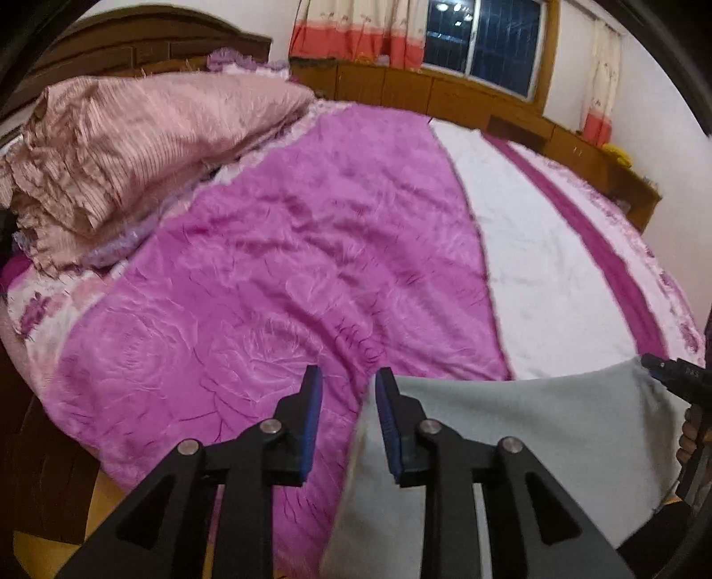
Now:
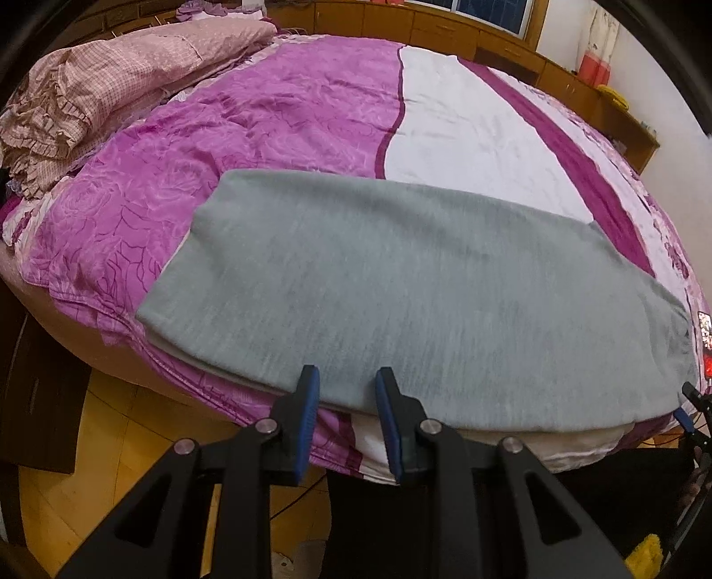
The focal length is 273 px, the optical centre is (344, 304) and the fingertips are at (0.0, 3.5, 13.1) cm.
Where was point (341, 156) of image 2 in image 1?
[470, 339]
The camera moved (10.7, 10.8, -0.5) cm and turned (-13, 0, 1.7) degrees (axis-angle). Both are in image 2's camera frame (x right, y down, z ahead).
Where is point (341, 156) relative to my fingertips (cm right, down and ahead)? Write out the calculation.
Same point in image 1: (470, 339)
Lens distortion: too large to triangulate
Depth ≈ 21.3 cm
Right of the camera ≈ -0.2 cm
Down from the camera ≈ -12.8 cm
Offset = (right, down, depth) - fingertips = (-0.2, -12.8, 21.3) - (0.0, 3.5, 13.1) = (-0.2, -16.3, 8.2) cm
Between the fingers? no
